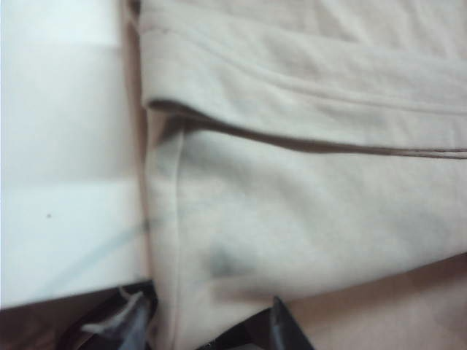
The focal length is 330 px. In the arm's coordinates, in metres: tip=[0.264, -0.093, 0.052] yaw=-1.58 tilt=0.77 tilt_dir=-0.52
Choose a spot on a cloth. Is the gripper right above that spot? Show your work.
Cloth: at (307, 165)
Where the gripper would land: (185, 293)
Offset right in the picture: about 0.054 m
Offset up in the picture: about 0.050 m
Picture right, in the arm's axes = (cos(yaw), sin(yaw)) = (cos(-1.58), sin(-1.58)) = (-0.009, -1.000)
Picture up, in the arm's axes = (-sin(yaw), cos(yaw)) = (1.000, -0.009)
Move = offset right * picture right + offset up * picture up = 0.054 * (-0.009, -1.000) + 0.050 * (1.000, -0.009) = (0.050, -0.054) m
New position = tip + move = (0.264, -0.093) + (0.050, -0.054) = (0.314, -0.147) m
Length of the move = sqrt(0.050^2 + (-0.054)^2) = 0.074 m
Lined up (within 0.02 m)? 0.074 >= 0.02, so no
